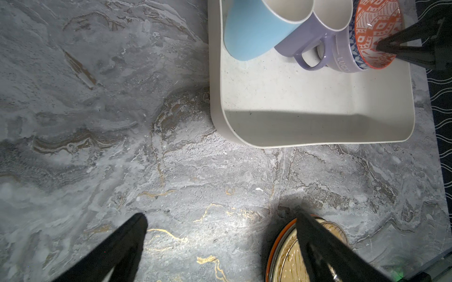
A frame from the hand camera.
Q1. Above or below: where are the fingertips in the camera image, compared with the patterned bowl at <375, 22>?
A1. below

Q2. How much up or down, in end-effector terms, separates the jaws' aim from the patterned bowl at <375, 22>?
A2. 4.9 inches up

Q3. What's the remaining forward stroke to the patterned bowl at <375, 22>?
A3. 10.2 inches

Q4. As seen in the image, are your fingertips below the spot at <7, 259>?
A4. no

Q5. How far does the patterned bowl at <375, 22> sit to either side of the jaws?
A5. 10.6 inches to the right

